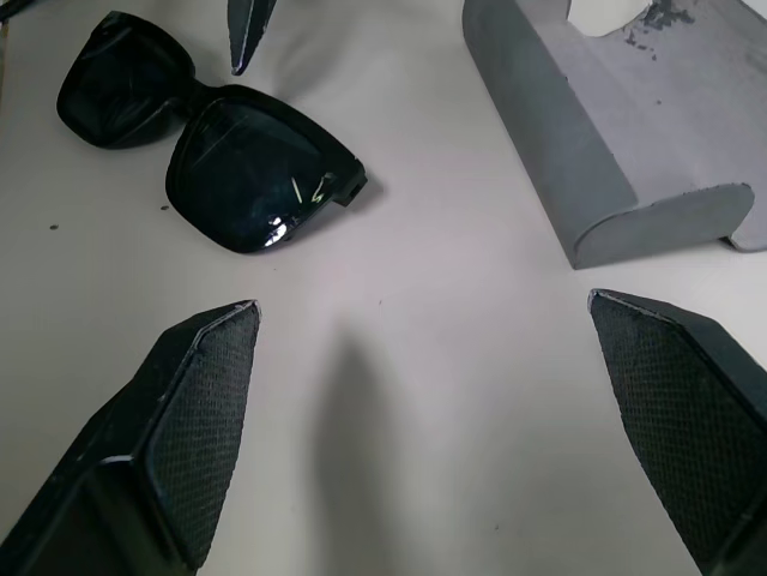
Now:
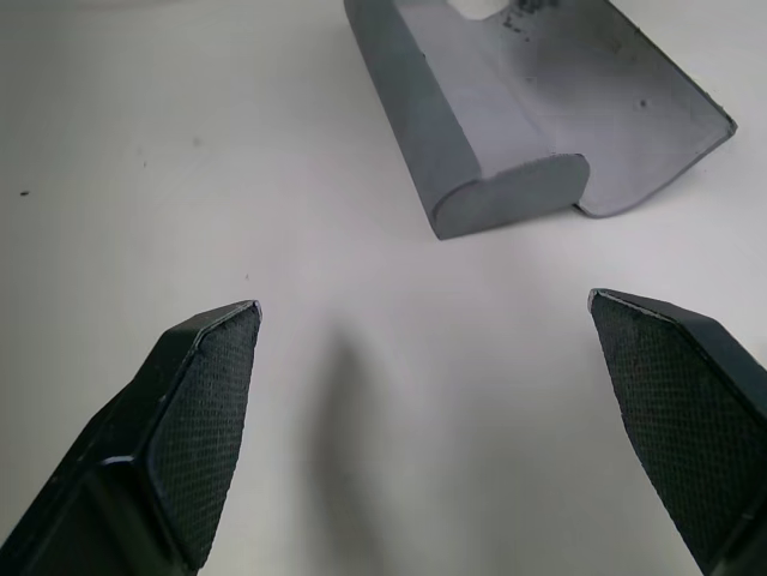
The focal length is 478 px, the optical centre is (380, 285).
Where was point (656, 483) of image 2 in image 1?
on the gripper
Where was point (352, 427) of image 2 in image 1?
[504, 470]
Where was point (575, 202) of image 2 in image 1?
[728, 235]
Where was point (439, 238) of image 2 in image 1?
[574, 268]
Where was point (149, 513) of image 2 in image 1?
on the gripper
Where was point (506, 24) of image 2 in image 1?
[629, 41]
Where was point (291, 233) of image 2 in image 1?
[424, 258]
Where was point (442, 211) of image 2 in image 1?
[585, 241]
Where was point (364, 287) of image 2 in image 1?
[503, 319]
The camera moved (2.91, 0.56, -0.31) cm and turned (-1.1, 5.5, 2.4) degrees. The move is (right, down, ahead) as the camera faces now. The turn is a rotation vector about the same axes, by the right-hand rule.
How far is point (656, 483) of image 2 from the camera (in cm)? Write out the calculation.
Match in image 1: it moves with the camera, so can't triangulate
Estimated depth: about 7.8 cm
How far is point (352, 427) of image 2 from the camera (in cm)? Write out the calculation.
Match in image 1: (504, 470)
Lens distortion: small
Corrected for the turn = (504, 470) rotated by (1.1, -5.5, -2.4) degrees = (463, 452)
Disparity in x = 463 - 352 = 111 px
Pixels from centre = 463 - 380 = 83 px
Depth = (focal length * move right - pixels from centre * move ahead) / disparity = (478 * 2.91 - 83 * (-0.31)) / 111 = (1390.98 - (-25.73)) / 111 = 1416.71 / 111 = 12.8 cm
